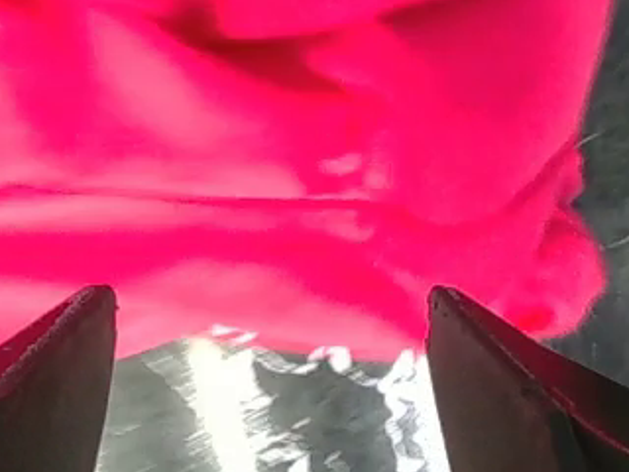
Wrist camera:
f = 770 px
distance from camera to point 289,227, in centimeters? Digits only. 19.2
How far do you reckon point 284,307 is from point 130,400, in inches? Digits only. 3.5
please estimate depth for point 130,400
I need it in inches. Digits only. 10.3
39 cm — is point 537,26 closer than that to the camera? yes
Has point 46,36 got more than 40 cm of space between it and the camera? no
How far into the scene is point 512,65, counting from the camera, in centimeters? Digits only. 16.1
